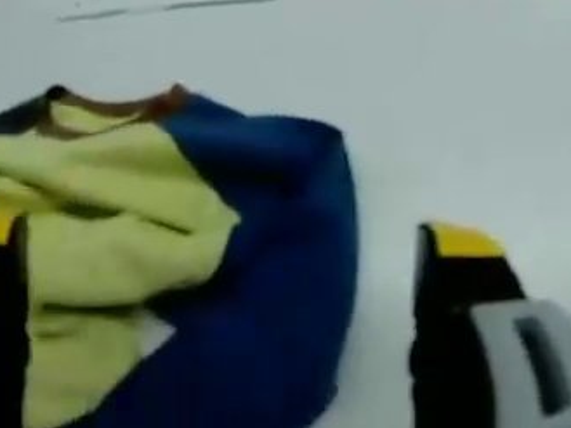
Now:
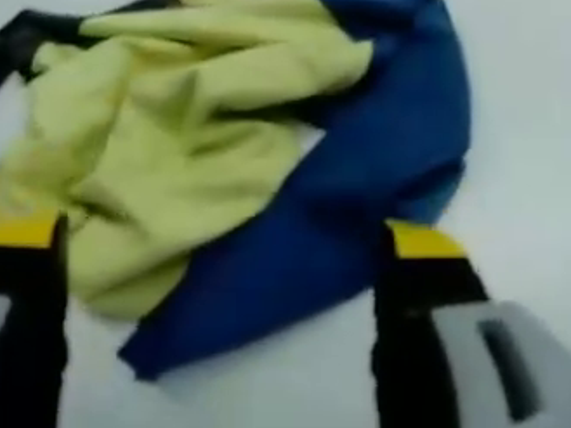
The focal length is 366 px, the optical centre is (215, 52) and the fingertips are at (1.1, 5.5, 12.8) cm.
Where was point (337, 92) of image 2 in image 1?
[184, 288]
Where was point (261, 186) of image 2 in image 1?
[91, 391]
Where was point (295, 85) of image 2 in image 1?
[122, 288]
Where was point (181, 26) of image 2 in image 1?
[32, 170]
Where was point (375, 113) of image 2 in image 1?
[233, 313]
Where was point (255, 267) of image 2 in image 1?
out of view
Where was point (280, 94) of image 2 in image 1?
[105, 297]
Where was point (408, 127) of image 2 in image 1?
[268, 338]
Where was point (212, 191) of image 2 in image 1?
[48, 387]
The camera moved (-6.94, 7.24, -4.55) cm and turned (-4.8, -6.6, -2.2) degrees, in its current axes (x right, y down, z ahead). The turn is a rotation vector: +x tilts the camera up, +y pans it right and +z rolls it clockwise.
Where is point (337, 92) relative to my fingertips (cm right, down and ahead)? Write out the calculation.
In image 1: (184, 288)
Lens distortion: too large to triangulate
Depth ≈ 19.5 cm
Right of the camera ≈ 6.8 cm
Down from the camera ≈ 2.2 cm
From the fingertips = (right, down, depth) - fingertips = (6.8, 2.2, 19.5) - (1.1, 5.5, 12.8) = (5.7, -3.3, 6.7) cm
Between the fingers? no
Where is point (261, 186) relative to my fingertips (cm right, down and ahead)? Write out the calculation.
In image 1: (91, 391)
Lens distortion: too large to triangulate
Depth ≈ 17.1 cm
Right of the camera ≈ 2.3 cm
Down from the camera ≈ 6.6 cm
From the fingertips = (right, down, depth) - fingertips = (2.3, 6.6, 17.1) - (1.1, 5.5, 12.8) = (1.2, 1.1, 4.3) cm
Between the fingers? no
